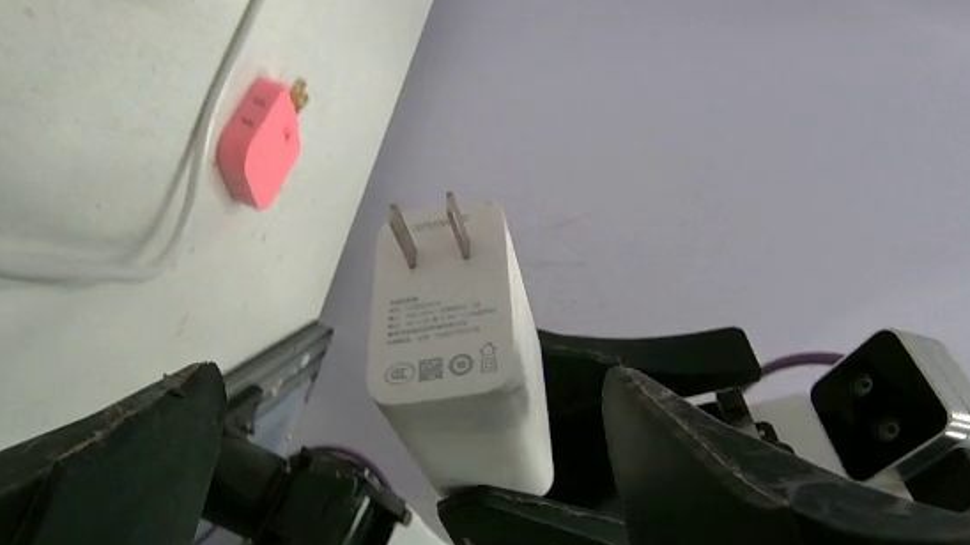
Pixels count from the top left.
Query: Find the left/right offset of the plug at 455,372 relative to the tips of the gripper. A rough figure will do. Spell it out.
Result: Right by one centimetre.
